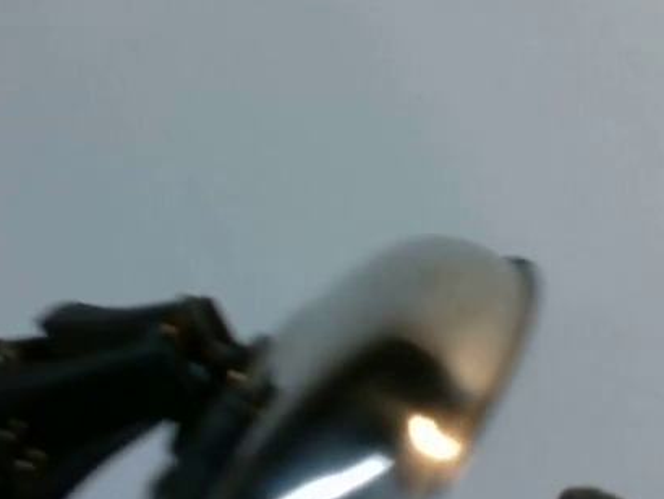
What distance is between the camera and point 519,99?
609 mm

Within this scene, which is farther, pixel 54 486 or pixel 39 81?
pixel 39 81

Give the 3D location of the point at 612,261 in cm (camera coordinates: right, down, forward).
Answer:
(17.4, 0.8, 62.5)

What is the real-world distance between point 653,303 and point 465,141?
6.08 inches

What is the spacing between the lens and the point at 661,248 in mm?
617

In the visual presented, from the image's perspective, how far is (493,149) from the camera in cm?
62.2

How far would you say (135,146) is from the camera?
2.214ft

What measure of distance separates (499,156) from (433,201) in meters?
0.05

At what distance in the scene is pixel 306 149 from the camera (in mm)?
649

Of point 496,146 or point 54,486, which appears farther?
point 496,146

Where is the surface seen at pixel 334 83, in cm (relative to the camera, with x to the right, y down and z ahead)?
(0.1, -10.6, 63.3)

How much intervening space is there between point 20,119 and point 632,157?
0.41m

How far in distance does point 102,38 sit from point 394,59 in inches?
7.73

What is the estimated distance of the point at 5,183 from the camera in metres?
0.70

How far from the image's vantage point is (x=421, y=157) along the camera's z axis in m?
0.63

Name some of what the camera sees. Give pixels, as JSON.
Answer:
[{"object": "lid", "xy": [376, 388]}]

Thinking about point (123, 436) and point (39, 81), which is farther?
point (39, 81)

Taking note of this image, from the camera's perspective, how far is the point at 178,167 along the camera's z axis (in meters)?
0.67
